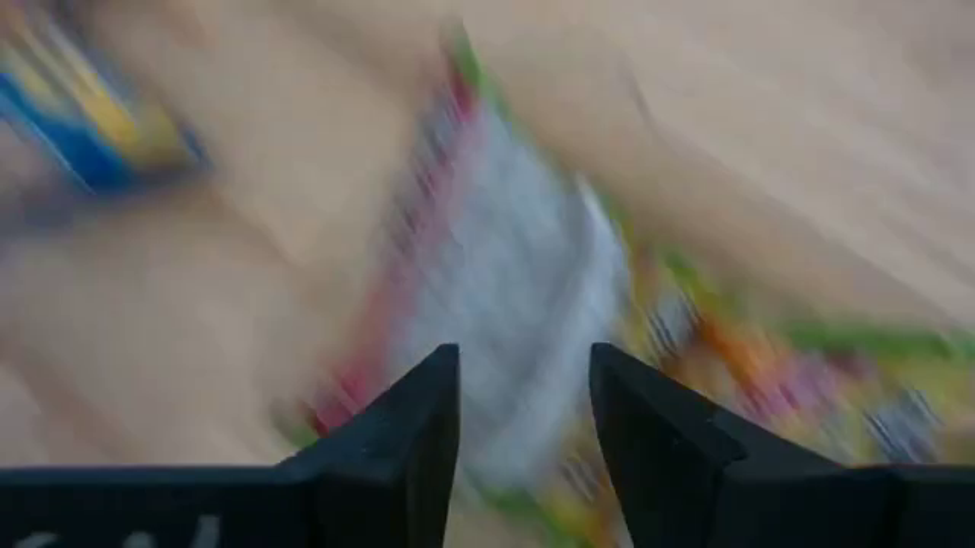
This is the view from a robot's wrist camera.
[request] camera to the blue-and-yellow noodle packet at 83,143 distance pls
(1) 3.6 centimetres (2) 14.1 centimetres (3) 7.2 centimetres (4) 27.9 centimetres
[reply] 4
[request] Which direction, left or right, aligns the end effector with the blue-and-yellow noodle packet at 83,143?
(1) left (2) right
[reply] 1
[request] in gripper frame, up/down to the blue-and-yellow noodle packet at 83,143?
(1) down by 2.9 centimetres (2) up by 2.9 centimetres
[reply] 2
